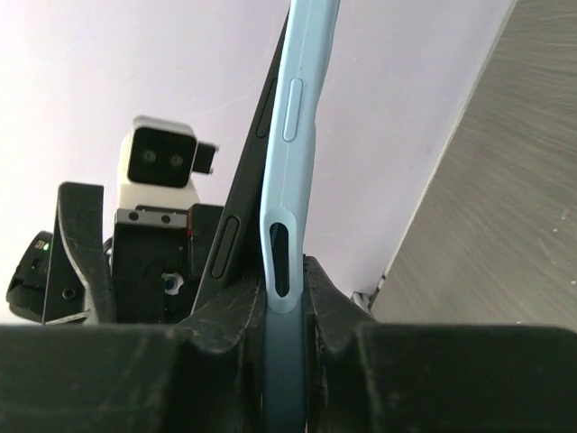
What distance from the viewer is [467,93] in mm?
604

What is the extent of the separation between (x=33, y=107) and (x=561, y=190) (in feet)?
2.282

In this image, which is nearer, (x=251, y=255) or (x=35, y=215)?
(x=251, y=255)

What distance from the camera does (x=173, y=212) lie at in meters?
0.264

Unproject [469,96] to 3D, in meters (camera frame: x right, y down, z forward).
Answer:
(0.272, -0.180, 0.580)

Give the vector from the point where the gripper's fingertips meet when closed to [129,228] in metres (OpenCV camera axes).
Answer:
(-0.099, -0.010, 0.096)

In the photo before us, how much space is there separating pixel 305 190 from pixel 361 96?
1.856 ft

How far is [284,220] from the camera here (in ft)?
0.336

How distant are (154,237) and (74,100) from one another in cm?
44.7

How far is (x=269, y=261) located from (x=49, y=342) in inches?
2.78

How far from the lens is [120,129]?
60.9 cm

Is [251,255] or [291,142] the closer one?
[291,142]

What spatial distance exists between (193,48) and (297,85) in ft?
1.729

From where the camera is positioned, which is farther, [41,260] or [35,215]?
[35,215]

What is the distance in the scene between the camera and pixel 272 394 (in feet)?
0.303

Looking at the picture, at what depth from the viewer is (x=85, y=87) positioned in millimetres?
575

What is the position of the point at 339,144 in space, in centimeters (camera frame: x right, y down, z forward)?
(8.6, -12.1, 66.1)

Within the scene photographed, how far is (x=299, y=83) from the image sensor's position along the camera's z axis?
4.10 inches

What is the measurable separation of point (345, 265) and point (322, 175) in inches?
7.92

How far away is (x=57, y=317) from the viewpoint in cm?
19.7

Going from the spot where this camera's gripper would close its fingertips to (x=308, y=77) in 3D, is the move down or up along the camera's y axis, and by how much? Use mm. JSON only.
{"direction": "up", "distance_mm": 55}

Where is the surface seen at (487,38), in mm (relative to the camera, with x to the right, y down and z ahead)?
(295, -265, 571)

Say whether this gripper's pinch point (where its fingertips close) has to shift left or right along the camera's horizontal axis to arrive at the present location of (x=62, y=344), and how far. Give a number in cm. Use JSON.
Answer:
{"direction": "left", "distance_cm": 1.8}

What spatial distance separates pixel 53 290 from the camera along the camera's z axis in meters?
0.200

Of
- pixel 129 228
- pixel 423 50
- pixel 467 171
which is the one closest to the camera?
pixel 129 228

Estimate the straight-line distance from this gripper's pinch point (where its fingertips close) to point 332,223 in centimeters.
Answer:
58.4

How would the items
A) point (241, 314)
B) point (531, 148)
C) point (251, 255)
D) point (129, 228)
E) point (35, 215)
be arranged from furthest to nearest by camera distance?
point (35, 215)
point (531, 148)
point (129, 228)
point (251, 255)
point (241, 314)
